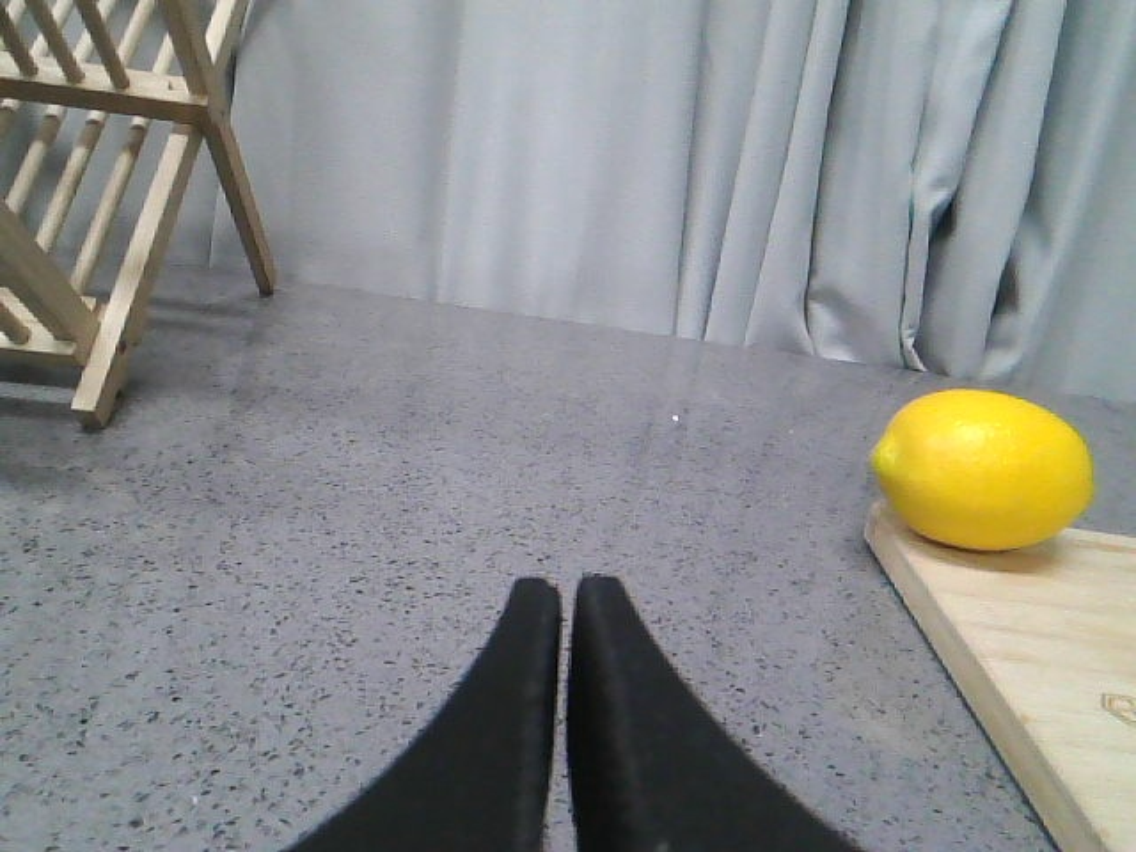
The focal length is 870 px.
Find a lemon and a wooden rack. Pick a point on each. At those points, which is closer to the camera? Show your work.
Lemon: at (980, 469), depth ≈ 33.3 cm
Wooden rack: at (119, 167), depth ≈ 47.3 cm
Depths: 33.3 < 47.3
Closer: lemon
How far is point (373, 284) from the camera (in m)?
0.706
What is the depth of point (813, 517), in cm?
41.7
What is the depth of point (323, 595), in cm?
30.3
